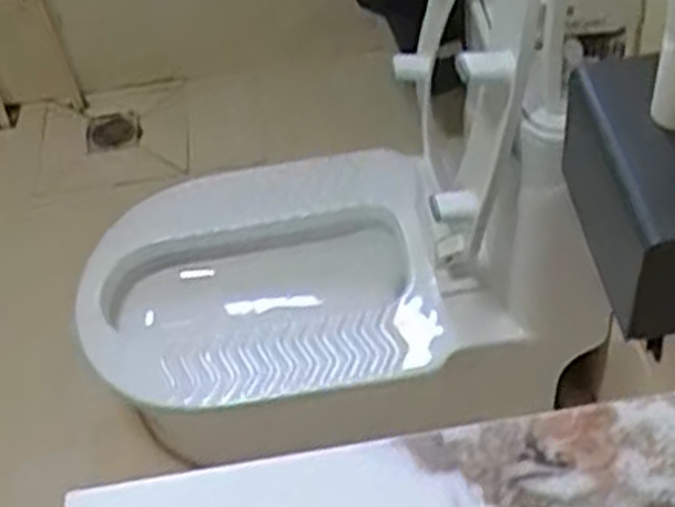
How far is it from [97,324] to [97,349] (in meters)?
0.042

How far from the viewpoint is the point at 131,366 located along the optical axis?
135.7 centimetres

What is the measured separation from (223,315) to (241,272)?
90 mm

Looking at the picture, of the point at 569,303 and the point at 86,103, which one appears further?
the point at 86,103

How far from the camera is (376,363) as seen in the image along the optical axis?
1.255 metres

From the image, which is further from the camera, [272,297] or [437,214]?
[272,297]

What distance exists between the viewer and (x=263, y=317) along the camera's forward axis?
1346 millimetres

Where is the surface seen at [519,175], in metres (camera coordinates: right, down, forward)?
(0.198, -0.085, 1.045)

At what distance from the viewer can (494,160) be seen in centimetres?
102.8

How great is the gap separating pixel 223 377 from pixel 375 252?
0.326 meters

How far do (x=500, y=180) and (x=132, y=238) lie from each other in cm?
56.9

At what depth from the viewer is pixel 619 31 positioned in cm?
91.8

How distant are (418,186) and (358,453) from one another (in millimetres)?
892

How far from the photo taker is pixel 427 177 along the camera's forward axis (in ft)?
4.346

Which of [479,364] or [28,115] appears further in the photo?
[28,115]

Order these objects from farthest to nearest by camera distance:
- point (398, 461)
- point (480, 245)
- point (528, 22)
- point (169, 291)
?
point (169, 291), point (480, 245), point (528, 22), point (398, 461)

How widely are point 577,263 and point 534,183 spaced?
15.7 centimetres

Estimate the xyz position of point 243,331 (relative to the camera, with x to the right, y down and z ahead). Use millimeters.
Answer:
(-128, 105, 1308)

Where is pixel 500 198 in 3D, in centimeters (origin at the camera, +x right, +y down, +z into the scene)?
(18.3, -6.1, 107.5)

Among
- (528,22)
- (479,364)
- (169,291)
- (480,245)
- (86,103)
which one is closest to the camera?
(528,22)

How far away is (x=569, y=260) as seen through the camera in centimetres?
116.0

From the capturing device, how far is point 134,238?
4.514 ft

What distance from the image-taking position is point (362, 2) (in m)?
1.388
